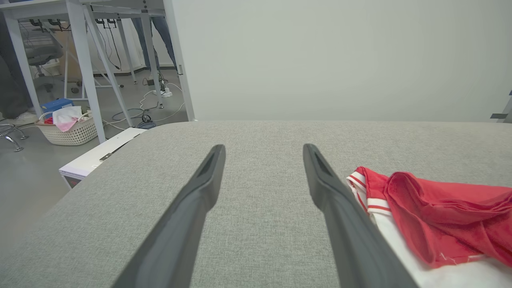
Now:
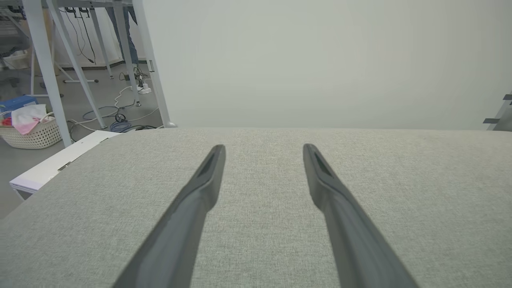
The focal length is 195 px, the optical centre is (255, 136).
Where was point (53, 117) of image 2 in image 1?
[87, 117]
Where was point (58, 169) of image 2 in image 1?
[100, 159]
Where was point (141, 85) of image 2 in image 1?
[163, 89]
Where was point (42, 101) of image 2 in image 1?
[77, 104]
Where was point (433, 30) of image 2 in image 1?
[435, 31]
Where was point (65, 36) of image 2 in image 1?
[100, 45]
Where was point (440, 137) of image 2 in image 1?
[439, 127]
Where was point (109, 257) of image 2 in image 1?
[166, 205]
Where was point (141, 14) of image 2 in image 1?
[173, 25]
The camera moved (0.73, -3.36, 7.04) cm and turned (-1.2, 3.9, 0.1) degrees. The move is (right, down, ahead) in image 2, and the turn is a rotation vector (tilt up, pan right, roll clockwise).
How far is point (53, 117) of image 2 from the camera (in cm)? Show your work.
Same point in image 1: (87, 117)
Lens distortion: too large to triangulate
Depth ~ 102.0 cm
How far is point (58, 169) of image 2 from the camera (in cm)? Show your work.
Same point in image 1: (100, 159)
Lens distortion: too large to triangulate
Depth ~ 58.9 cm
